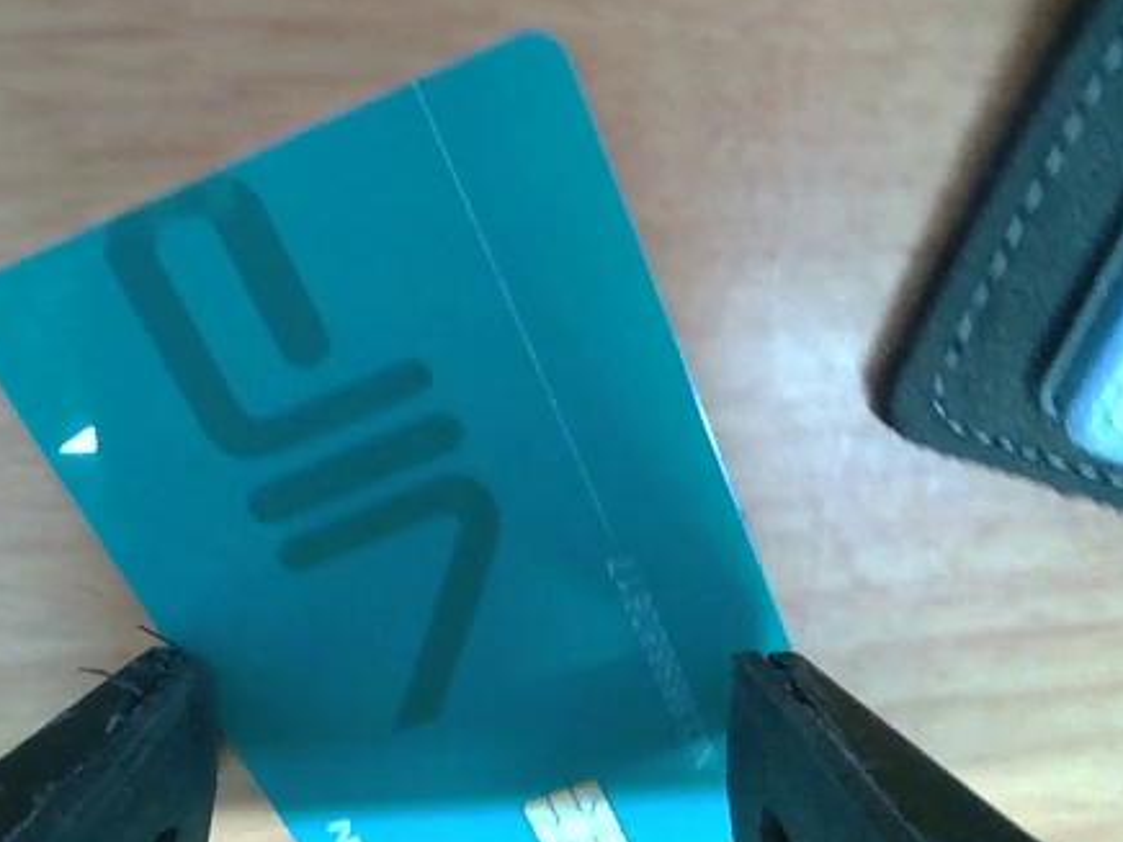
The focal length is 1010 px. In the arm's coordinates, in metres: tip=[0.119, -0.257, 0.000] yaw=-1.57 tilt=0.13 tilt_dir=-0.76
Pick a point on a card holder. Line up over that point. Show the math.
Card holder: at (1101, 287)
Where the gripper would land: (472, 707)
Gap right in the image ≈ 0.049 m
Gap up in the image ≈ 0.042 m
Image right, in the arm's axes = (cos(yaw), sin(yaw)) = (cos(-1.57), sin(-1.57)) = (0.001, -1.000)
Image up, in the arm's axes = (-sin(yaw), cos(yaw)) = (1.000, 0.001)
Move = gap right × image right + gap up × image up = 0.049 × (0.001, -1.000) + 0.042 × (1.000, 0.001) = (0.042, -0.049) m
New position = tip + move = (0.119, -0.257) + (0.042, -0.049) = (0.161, -0.306) m
Length of the move = √(0.042² + (-0.049)²) = 0.065 m
Lined up already (within 0.02 m)? 0.065 ≥ 0.02, so no
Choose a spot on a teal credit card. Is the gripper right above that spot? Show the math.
Teal credit card: at (356, 395)
Where the gripper would land: (472, 707)
Gap right in the image ≈ -0.010 m
Gap up in the image ≈ 0.032 m
Image right, in the arm's axes = (cos(yaw), sin(yaw)) = (cos(-1.57), sin(-1.57)) = (0.001, -1.000)
Image up, in the arm's axes = (-sin(yaw), cos(yaw)) = (1.000, 0.001)
Move = gap right × image right + gap up × image up = -0.010 × (0.001, -1.000) + 0.032 × (1.000, 0.001) = (0.032, 0.010) m
New position = tip + move = (0.119, -0.257) + (0.032, 0.010) = (0.151, -0.247) m
Length of the move = √(0.032² + 0.010²) = 0.034 m
Lined up (within 0.02 m)? 0.034 ≥ 0.02, so no
